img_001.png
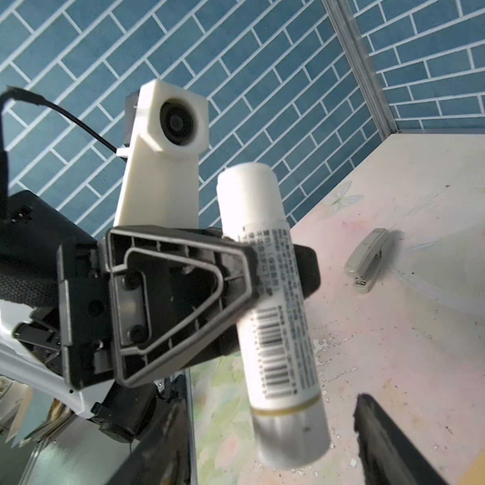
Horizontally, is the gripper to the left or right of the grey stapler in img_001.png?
left
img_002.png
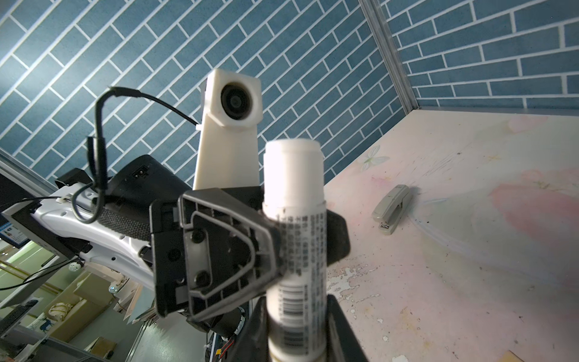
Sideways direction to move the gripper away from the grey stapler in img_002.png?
left
